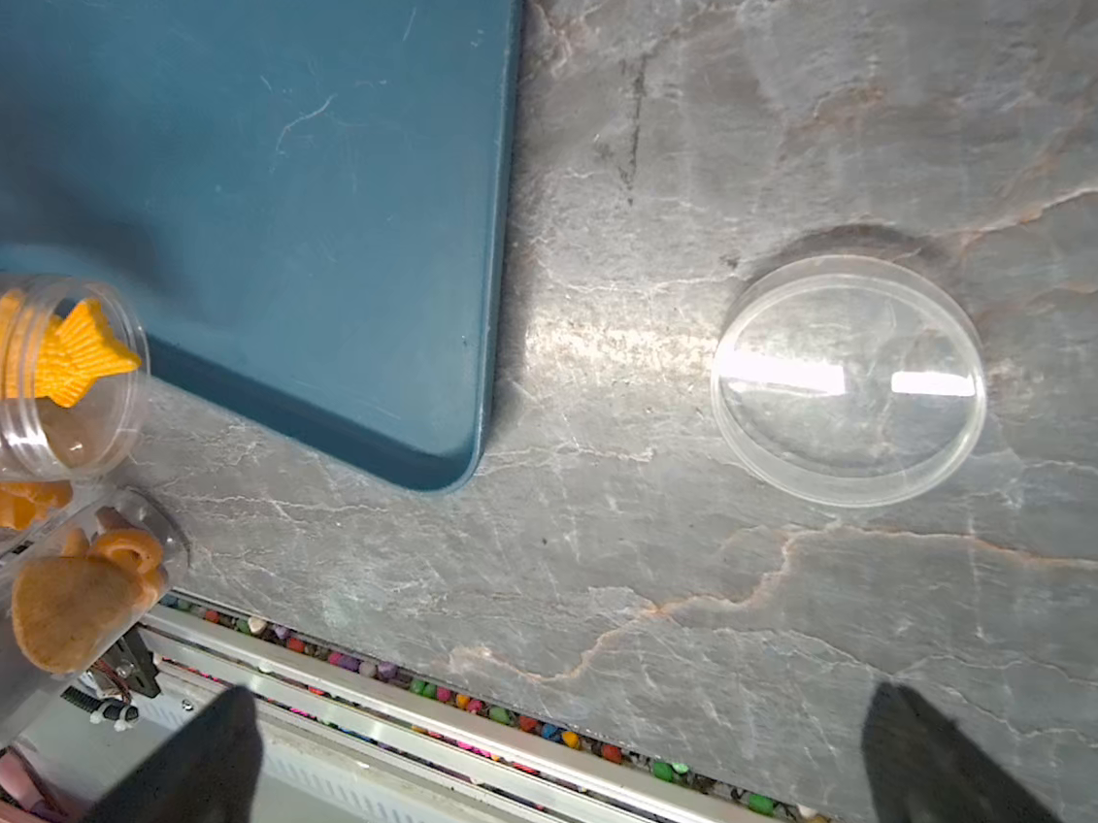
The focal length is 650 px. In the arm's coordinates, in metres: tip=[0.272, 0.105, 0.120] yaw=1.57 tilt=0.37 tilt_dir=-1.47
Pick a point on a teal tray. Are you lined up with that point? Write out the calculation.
Teal tray: at (226, 97)
Spot straight below the gripper: (705, 366)
Gap right in the image ~ -0.161 m
Gap up in the image ~ 0.057 m
Image right, in the arm's axes = (cos(yaw), sin(yaw)) = (cos(1.57), sin(1.57)) = (0.001, 1.000)
Image up, in the arm's axes = (-sin(yaw), cos(yaw)) = (-1.000, 0.001)
Move = gap right * image right + gap up * image up = -0.161 * (0.001, 1.000) + 0.057 * (-1.000, 0.001) = (-0.057, -0.161) m
Target = tip + move = (0.272, 0.105) + (-0.057, -0.161) = (0.215, -0.056) m
Length of the move = sqrt((-0.057)**2 + (-0.161)**2) = 0.171 m
Lined up (within 0.02 m)? 0.171 >= 0.02, so no
